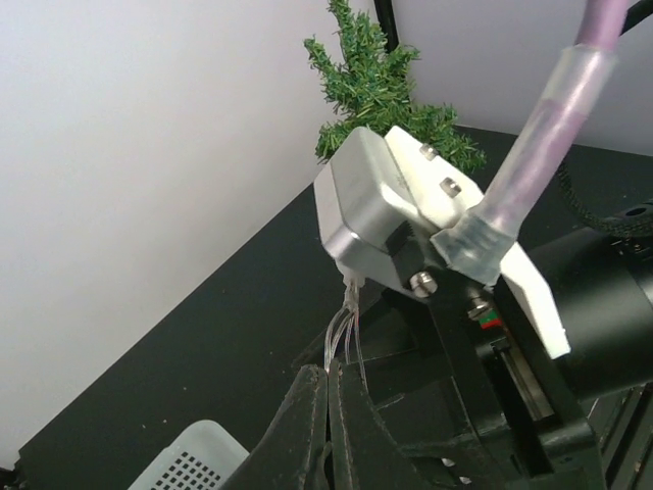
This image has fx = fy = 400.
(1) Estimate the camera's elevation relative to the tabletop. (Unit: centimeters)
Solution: 56.1
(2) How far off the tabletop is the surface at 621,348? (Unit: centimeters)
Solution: 42.9
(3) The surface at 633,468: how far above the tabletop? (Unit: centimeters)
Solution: 0.0
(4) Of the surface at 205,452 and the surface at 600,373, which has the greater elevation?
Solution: surface at 600,373
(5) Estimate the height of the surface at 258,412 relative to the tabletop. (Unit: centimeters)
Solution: 0.0
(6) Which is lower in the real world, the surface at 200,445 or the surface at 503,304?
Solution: surface at 200,445
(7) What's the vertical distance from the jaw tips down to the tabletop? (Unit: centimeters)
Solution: 47.3
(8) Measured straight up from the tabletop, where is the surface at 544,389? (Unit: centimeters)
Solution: 44.3
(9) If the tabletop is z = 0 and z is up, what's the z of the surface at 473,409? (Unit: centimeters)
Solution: 44.2
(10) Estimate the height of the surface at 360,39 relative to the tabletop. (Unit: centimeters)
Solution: 42.4
